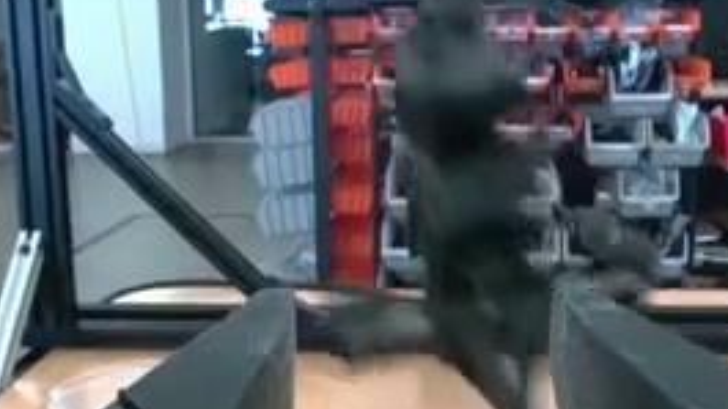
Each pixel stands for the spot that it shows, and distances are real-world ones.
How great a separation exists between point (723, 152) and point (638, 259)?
1.92 metres

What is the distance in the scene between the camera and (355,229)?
2.72 meters

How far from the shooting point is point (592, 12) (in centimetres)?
225.0

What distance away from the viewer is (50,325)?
78.2cm

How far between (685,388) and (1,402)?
0.67m

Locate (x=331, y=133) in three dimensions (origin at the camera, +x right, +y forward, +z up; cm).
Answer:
(-10.2, 268.7, 21.8)

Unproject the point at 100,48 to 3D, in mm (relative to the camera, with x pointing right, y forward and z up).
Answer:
(-1482, 4914, 880)

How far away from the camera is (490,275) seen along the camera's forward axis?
1.574 ft

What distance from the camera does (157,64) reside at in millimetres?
4939

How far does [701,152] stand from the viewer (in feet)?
7.22

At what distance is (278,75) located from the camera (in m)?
2.76

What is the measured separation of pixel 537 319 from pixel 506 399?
0.146ft

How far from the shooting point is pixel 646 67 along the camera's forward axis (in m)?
2.25

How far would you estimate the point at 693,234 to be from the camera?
7.752ft

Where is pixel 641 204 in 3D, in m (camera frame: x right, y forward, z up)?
(0.702, 2.285, 0.002)

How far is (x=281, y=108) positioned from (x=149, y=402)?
2721 millimetres

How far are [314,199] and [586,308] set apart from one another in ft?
8.71
